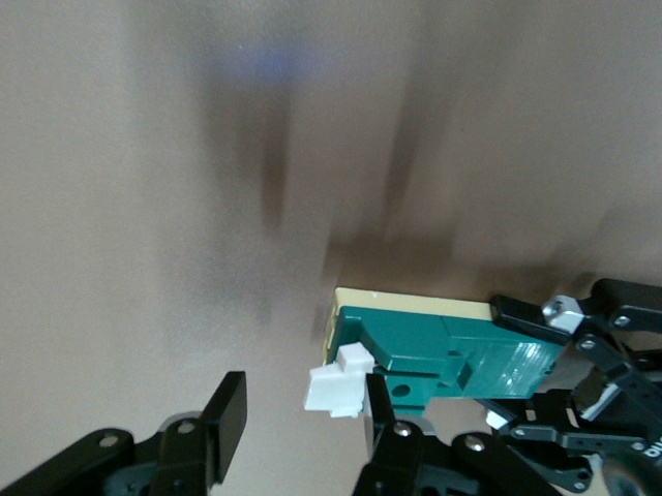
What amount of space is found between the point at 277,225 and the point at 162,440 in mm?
101

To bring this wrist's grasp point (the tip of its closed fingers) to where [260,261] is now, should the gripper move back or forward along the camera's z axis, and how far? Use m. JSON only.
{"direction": "forward", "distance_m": 0.030}

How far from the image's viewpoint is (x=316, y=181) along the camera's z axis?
0.583 ft

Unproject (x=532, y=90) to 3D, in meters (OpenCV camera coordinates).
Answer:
(0.084, -0.068, 0.169)

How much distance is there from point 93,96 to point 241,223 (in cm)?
7.5

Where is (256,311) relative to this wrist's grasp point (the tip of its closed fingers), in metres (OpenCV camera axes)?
(-0.029, -0.028, 0.044)

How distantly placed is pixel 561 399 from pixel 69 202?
0.923 ft

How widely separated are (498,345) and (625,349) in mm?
76

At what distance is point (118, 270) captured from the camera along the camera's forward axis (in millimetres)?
187

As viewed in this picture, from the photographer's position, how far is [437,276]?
21.0cm

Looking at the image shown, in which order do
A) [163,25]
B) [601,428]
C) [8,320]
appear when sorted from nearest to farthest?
[163,25] → [8,320] → [601,428]

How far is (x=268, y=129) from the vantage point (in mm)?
164

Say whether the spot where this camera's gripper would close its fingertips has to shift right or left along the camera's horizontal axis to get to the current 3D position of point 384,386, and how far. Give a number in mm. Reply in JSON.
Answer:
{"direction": "right", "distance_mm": 29}

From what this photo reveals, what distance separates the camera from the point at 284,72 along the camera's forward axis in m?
0.155

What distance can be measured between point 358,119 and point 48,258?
153mm

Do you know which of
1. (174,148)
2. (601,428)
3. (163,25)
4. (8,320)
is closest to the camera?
(163,25)

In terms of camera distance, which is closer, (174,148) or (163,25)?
(163,25)

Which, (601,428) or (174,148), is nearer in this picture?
(174,148)

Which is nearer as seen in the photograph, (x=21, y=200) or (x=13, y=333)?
(x=21, y=200)

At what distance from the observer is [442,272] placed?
0.209 metres

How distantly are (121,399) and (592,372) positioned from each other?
0.266 metres

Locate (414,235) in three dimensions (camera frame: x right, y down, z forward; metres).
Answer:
(0.039, -0.007, 0.196)

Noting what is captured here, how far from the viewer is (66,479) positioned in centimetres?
9.4

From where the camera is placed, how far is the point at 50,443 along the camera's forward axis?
9.33 inches

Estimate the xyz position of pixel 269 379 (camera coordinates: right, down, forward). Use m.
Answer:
(-0.037, 0.076, 0.232)

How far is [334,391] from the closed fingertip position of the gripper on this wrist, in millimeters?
15

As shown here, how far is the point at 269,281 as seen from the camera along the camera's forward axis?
0.200 metres
